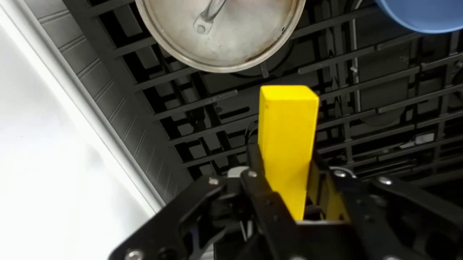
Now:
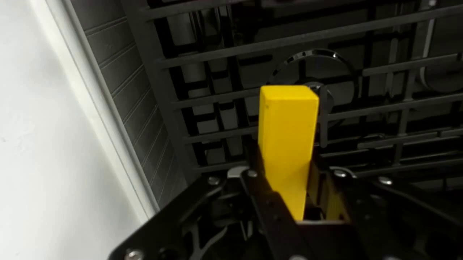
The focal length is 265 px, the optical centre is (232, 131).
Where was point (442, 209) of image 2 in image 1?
on the gripper
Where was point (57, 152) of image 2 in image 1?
[107, 212]
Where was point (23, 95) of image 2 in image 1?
[82, 184]
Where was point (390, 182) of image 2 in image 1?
on the gripper
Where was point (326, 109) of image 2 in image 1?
hidden
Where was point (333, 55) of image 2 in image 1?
hidden
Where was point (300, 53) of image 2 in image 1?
hidden
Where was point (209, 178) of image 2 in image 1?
on the gripper
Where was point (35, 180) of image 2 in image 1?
[98, 236]
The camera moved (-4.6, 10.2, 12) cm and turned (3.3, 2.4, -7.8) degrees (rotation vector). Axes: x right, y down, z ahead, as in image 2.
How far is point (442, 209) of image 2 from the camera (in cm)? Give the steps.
In image 1: it moves with the camera, so can't triangulate
Depth by eye ≈ 10.0 cm
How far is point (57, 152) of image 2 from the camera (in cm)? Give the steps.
In image 1: (107, 212)
Lens distortion: small
Without the rotation = (107, 212) rotated by (-3.3, -2.4, 7.8) degrees = (79, 212)
Shift in y = 212 - 152 = 60 px
Pixels from centre = 212 - 131 = 81 px
Depth = (focal length × move down - pixels from centre × move ahead) / shift = (265 × 10.2 - 81 × 12) / 60 = (2703 - 972) / 60 = 1731 / 60 = 28.9 cm
